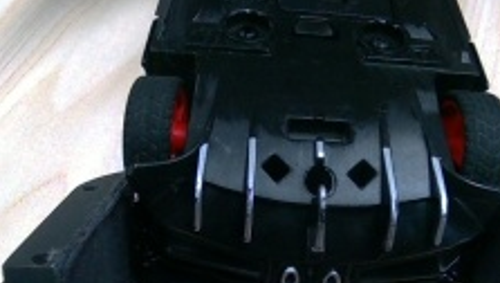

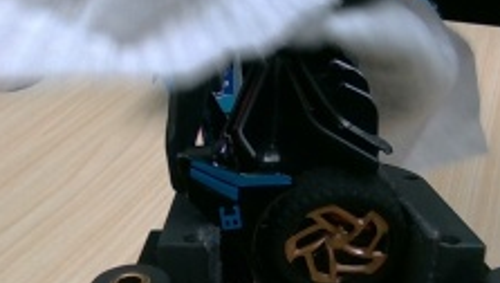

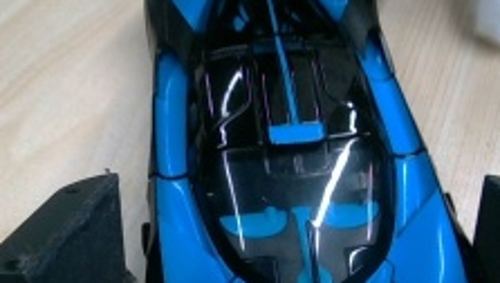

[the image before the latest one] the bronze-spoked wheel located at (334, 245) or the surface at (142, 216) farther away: surface at (142, 216)
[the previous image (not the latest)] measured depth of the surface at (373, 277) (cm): 8.2
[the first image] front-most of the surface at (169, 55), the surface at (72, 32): surface at (169, 55)
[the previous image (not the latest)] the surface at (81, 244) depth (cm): 25.8
